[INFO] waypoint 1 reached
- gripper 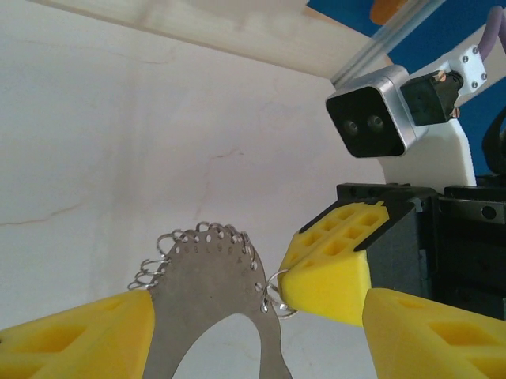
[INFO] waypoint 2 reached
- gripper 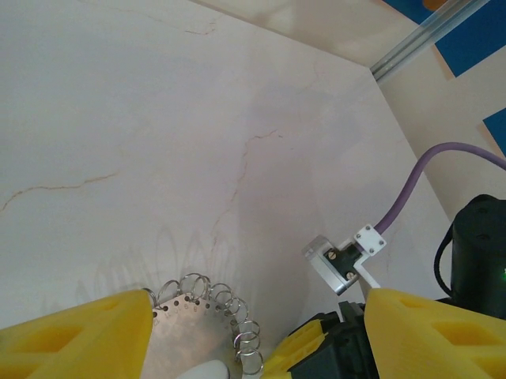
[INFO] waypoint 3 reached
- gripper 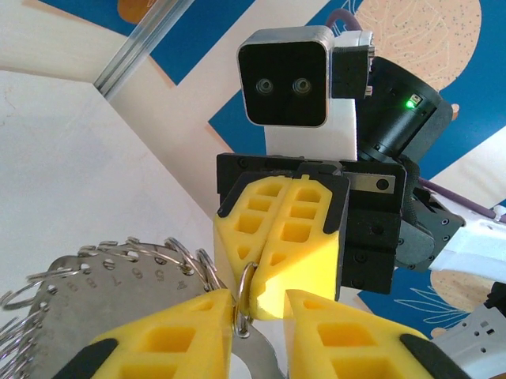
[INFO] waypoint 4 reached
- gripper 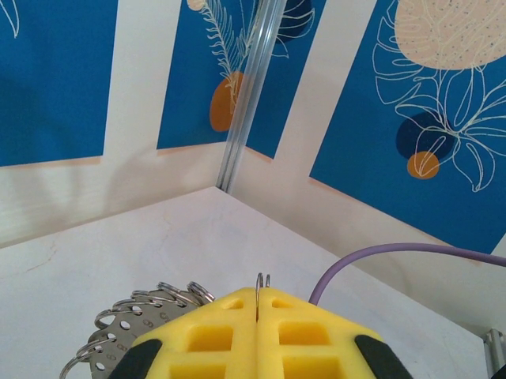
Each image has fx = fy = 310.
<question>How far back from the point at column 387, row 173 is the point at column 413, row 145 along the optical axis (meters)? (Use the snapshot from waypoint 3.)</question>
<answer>0.065 m.</answer>
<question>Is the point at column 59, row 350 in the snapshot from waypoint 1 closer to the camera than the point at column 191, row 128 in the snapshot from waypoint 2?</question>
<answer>Yes.</answer>
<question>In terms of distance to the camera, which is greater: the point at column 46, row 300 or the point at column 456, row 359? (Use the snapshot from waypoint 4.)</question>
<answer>The point at column 456, row 359.</answer>
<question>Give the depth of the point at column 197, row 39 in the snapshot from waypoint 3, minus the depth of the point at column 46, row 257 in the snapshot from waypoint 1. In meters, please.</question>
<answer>0.438 m.</answer>
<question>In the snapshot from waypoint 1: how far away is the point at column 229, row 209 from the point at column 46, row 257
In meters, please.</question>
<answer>0.200 m.</answer>
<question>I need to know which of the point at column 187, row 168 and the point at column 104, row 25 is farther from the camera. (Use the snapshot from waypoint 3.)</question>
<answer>The point at column 187, row 168.</answer>
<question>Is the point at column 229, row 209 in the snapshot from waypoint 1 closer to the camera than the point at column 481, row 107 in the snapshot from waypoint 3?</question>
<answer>Yes.</answer>
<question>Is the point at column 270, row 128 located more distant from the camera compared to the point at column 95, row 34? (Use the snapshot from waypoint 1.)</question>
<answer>Yes.</answer>
